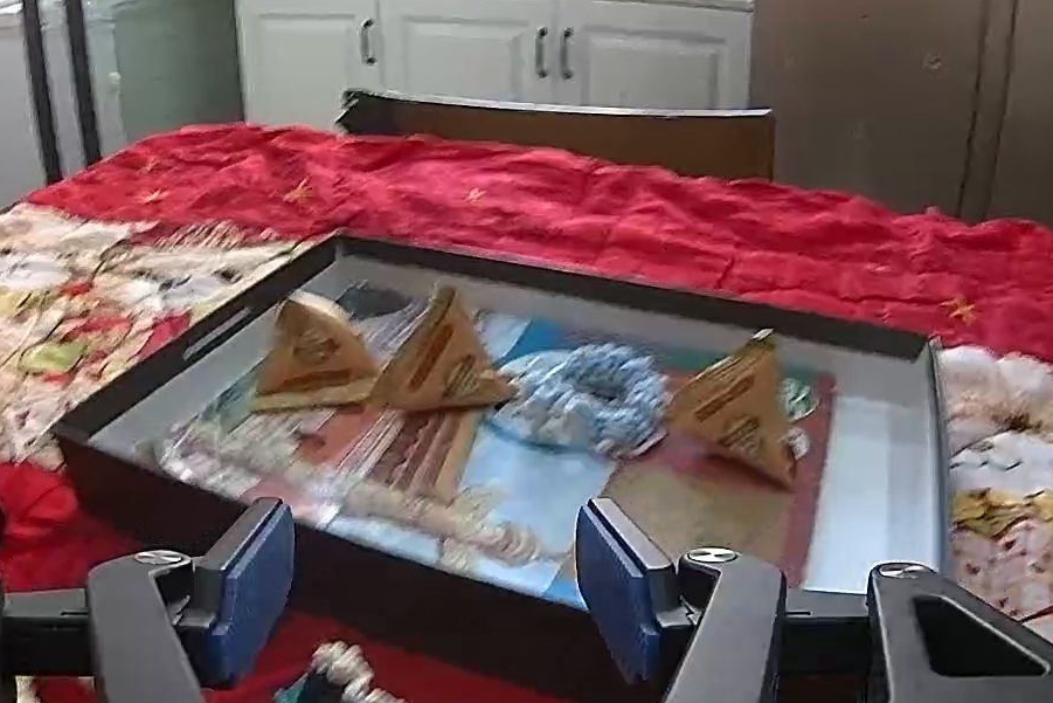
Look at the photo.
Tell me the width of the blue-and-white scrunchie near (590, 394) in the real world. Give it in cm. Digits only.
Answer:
6.9
